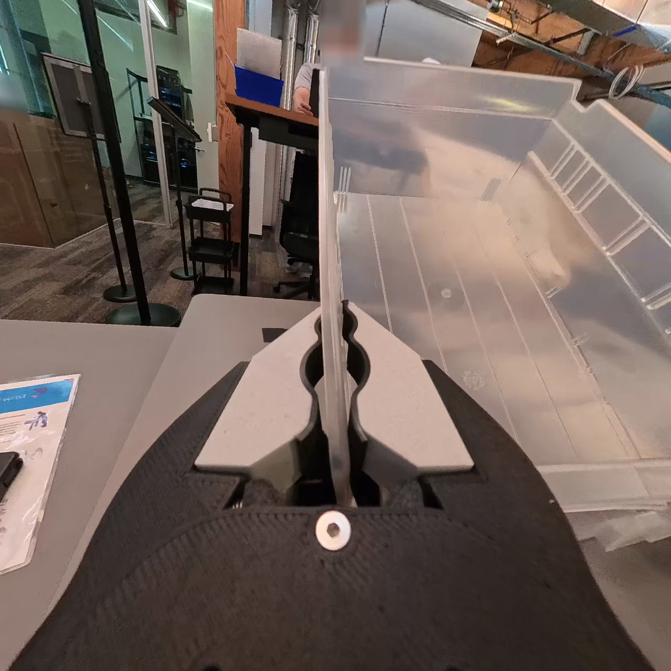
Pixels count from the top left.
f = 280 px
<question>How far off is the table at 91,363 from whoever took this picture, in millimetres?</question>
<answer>487 millimetres</answer>
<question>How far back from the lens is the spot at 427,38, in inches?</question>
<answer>140.0 inches</answer>
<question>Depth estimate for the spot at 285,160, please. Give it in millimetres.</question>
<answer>3914 millimetres</answer>
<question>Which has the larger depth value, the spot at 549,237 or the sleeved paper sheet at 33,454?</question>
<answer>the sleeved paper sheet at 33,454</answer>
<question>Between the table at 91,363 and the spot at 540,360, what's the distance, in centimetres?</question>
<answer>63.8 centimetres</answer>
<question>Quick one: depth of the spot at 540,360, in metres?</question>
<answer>0.206 metres</answer>
